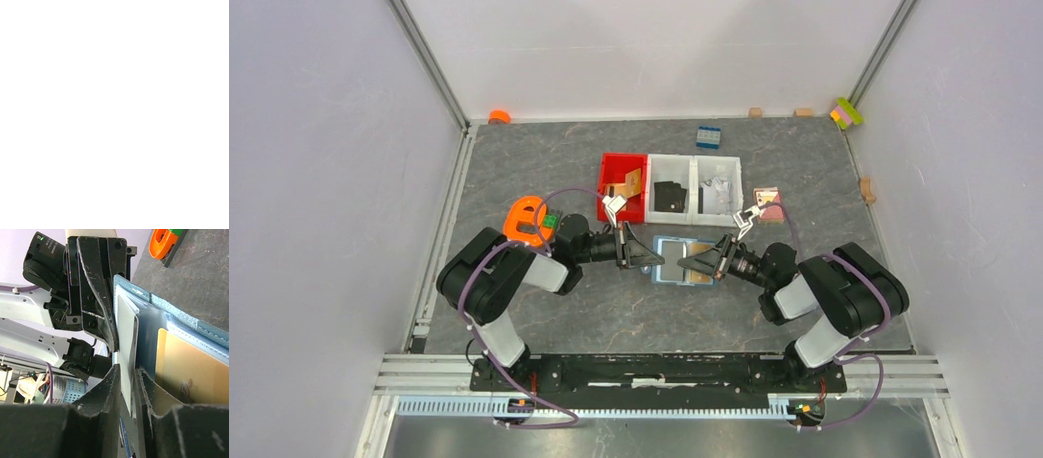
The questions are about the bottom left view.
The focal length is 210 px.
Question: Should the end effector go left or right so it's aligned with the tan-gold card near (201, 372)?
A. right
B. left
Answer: A.

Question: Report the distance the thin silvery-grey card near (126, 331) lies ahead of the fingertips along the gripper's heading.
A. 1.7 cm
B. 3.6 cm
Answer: A.

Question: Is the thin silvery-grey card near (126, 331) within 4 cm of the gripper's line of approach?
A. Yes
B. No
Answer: A.

